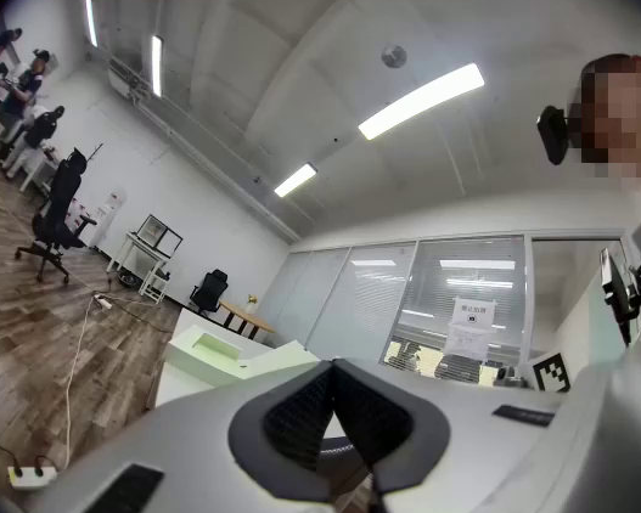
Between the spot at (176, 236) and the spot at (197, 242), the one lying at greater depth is the spot at (197, 242).
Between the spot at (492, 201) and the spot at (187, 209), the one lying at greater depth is the spot at (187, 209).
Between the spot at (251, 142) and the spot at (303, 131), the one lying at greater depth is the spot at (251, 142).
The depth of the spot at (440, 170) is two hundred thirty-one centimetres.
